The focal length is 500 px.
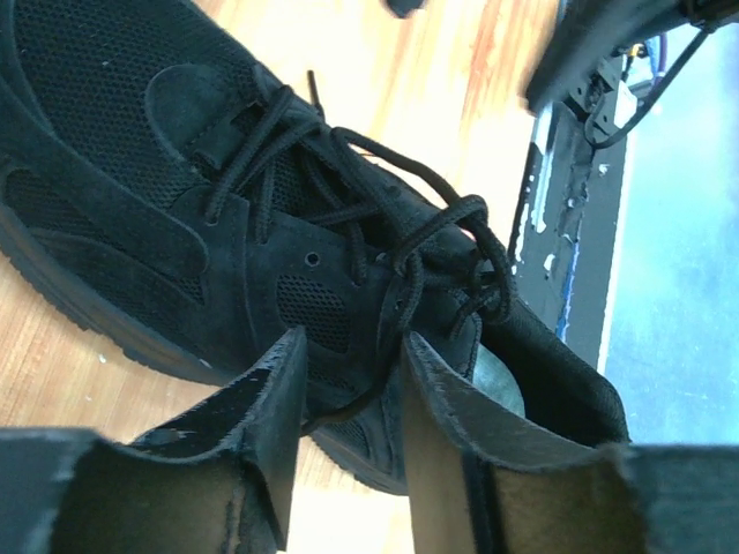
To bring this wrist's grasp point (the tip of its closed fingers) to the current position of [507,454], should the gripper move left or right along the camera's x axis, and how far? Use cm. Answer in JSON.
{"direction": "right", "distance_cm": 2.3}

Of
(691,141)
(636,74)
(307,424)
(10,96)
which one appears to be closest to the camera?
(10,96)

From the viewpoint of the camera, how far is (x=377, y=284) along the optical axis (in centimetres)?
14.9

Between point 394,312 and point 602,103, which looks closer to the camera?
point 394,312

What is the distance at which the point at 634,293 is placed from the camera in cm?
43.8

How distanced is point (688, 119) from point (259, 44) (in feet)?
1.64

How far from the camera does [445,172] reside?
30.4 centimetres

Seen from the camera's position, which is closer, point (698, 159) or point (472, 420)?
point (472, 420)

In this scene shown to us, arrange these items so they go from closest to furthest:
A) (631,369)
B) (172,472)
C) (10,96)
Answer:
(172,472) < (10,96) < (631,369)

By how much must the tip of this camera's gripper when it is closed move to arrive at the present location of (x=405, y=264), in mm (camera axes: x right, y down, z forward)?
(15, -22, -3)

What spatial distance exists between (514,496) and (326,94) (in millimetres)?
237

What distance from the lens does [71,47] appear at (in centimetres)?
12.8

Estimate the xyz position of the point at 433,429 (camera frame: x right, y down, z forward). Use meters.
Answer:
(0.012, 0.029, 0.095)

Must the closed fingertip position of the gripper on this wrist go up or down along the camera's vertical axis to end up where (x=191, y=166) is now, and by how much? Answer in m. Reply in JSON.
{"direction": "up", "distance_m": 0.050}

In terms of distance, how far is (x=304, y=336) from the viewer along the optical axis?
0.14 metres

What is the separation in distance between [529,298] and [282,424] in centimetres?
27.6

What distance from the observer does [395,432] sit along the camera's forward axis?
0.17m

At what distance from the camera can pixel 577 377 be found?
193 mm

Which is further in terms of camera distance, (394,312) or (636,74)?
(636,74)

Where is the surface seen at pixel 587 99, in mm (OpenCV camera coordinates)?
(172, -140, 399)

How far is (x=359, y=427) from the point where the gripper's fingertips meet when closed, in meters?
0.04

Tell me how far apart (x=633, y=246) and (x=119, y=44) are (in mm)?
434

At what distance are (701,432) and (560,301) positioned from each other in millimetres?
279

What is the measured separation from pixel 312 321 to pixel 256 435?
0.08 m

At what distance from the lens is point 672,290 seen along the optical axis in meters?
0.49

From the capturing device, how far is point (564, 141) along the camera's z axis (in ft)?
1.28

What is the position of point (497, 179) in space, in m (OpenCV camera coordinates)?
(0.085, -0.065, 0.335)
